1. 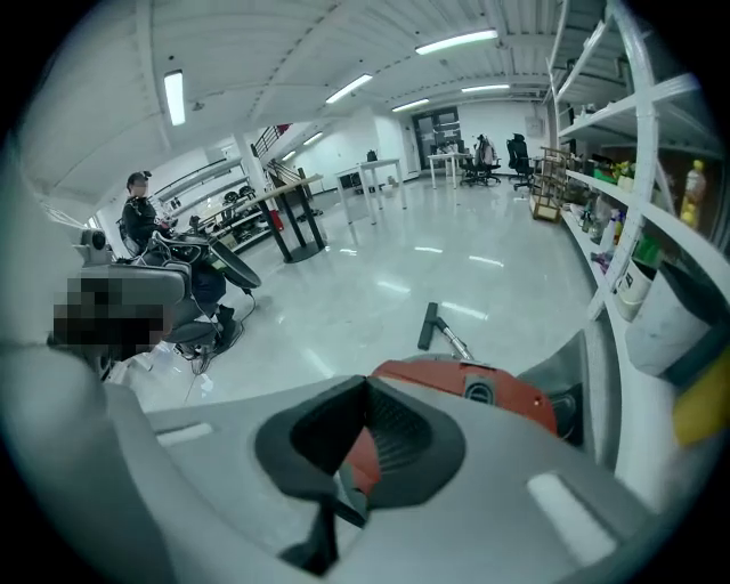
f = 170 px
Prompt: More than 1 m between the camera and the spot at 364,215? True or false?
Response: true

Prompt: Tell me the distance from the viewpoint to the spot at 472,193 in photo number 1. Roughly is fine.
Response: roughly 2.7 m

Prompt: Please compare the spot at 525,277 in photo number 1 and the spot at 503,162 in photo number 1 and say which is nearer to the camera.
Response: the spot at 525,277 in photo number 1

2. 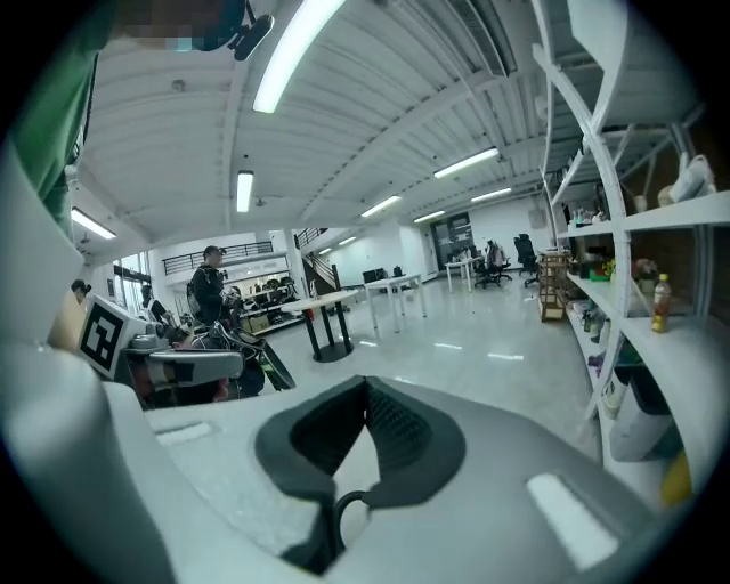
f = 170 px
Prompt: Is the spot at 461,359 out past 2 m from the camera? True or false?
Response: false

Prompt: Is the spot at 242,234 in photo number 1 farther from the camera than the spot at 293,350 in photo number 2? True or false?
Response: true

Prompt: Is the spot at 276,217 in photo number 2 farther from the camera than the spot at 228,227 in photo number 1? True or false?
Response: true

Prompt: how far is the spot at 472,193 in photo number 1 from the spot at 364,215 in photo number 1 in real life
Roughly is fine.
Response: roughly 2.1 m

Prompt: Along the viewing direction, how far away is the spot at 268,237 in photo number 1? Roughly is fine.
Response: roughly 3.5 m

